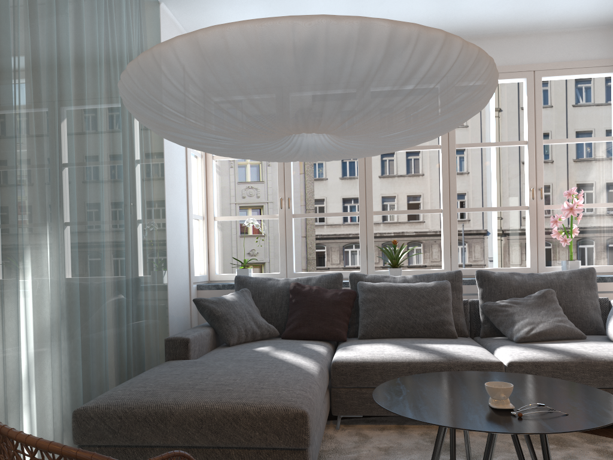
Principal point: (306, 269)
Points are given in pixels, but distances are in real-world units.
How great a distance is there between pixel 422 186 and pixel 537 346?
56.1 meters

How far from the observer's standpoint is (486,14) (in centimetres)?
396

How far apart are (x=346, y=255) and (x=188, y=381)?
58378 mm

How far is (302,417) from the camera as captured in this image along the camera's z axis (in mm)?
2017

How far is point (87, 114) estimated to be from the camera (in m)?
2.67

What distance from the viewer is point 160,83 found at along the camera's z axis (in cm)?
169

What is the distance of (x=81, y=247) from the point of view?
2.58m

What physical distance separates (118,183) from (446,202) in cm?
263

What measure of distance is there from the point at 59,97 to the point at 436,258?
56300mm

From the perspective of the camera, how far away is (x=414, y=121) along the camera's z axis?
1912 mm

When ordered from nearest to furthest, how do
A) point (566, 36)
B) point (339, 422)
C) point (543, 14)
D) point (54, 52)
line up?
1. point (54, 52)
2. point (339, 422)
3. point (543, 14)
4. point (566, 36)

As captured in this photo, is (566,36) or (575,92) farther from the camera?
(575,92)

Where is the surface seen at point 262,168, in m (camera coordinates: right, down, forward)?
(-5.17, -11.90, 62.26)

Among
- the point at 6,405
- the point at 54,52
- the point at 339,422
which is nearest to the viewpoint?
the point at 6,405

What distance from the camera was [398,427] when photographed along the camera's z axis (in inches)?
119

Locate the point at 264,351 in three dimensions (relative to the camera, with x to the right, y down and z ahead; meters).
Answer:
(-0.25, 0.49, 3.17)

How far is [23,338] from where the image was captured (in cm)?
213

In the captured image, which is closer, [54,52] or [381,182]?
[54,52]

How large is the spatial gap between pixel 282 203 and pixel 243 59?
3.02 meters

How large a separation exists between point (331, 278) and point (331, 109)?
2264 millimetres

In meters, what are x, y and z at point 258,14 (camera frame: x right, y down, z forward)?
(-0.35, -1.87, 3.86)

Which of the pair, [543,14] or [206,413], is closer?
[206,413]

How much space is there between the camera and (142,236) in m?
3.29
